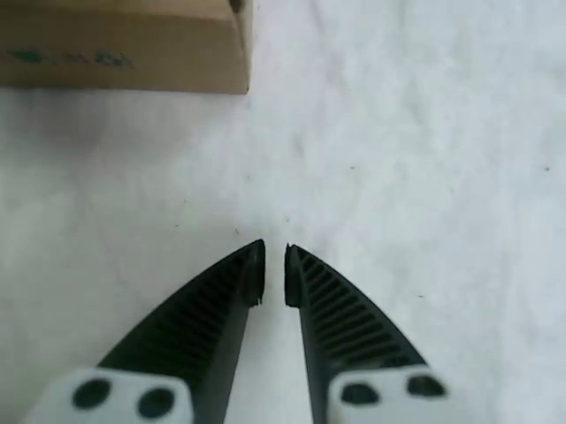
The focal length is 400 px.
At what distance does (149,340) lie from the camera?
0.091 metres

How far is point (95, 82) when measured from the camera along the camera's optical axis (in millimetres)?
150

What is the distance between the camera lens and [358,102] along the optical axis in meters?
0.162

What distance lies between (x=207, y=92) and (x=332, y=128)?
5.2cm

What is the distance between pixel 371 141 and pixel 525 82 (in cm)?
6.7

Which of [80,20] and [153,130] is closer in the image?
[80,20]

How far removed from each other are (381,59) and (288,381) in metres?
0.133

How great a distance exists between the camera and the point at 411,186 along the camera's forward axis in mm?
160

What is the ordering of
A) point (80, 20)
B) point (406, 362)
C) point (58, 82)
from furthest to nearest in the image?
point (58, 82) → point (80, 20) → point (406, 362)

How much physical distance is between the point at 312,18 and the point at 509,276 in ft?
0.427

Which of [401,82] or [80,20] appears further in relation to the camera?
[401,82]

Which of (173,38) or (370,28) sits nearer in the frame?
(173,38)

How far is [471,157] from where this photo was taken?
6.37 inches

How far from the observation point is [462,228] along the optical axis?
159 mm

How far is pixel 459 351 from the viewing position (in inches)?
6.07

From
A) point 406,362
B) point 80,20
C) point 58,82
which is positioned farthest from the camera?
point 58,82

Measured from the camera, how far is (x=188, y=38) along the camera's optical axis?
118mm

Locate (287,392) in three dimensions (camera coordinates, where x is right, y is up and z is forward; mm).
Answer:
(-1, -68, 151)

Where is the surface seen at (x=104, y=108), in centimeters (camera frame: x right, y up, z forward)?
(-7.3, 4.1, 15.8)

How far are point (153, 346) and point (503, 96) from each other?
0.157 metres

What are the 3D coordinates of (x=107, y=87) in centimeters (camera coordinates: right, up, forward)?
(-7.1, 4.9, 15.5)

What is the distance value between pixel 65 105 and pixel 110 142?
0.023m

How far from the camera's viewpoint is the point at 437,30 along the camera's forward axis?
0.535 feet
